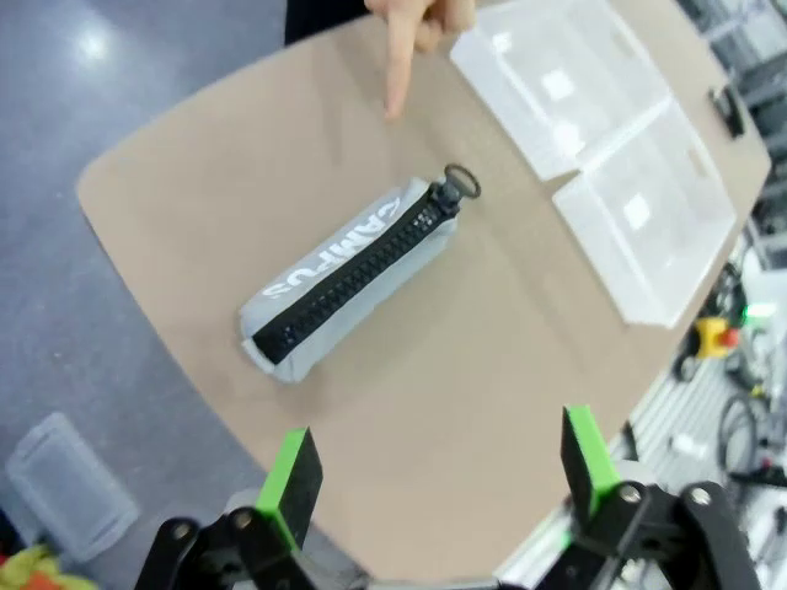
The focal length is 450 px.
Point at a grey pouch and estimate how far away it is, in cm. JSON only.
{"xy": [321, 298], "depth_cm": 31.1}
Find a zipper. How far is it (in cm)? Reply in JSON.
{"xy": [277, 338], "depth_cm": 30.7}
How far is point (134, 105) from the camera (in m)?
1.173
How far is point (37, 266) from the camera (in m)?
1.044
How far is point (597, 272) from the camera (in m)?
0.515
